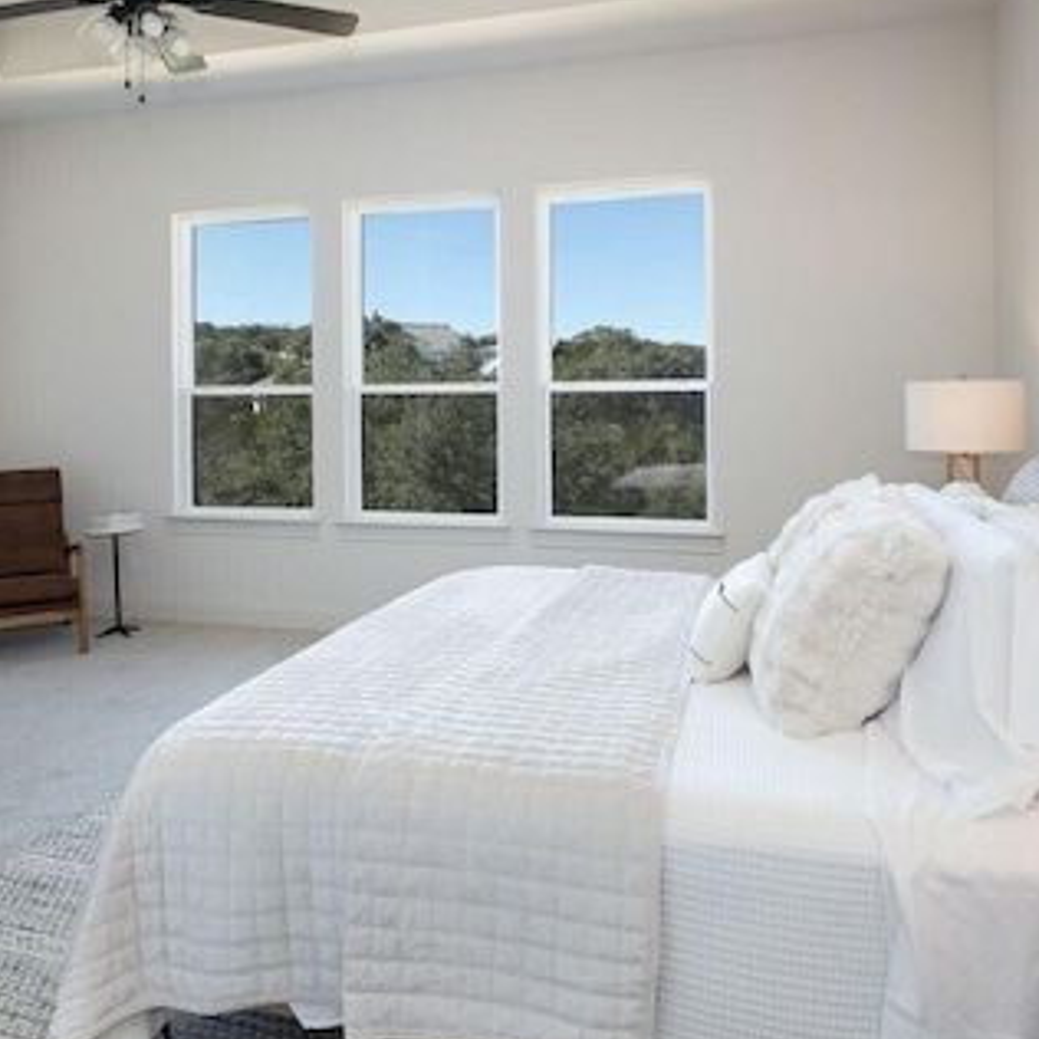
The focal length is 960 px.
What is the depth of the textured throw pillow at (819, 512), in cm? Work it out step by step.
Endpoints: (766, 559), (873, 473)
Real span ≈ 33.5 cm
Span in pixels = √((873 − 766)² + (559 − 473)²) = 137 px
Depth = focal length × real span / span in pixels = 960 × 33.5 / 137 = 234.7 cm
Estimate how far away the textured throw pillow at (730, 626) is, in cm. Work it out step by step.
Endpoints: (749, 556), (710, 683)
Real span ≈ 27.9 cm
Span in pixels = √((749 − 710)² + (683 − 556)²) = 133 px
Depth = focal length × real span / span in pixels = 960 × 27.9 / 133 = 201.4 cm
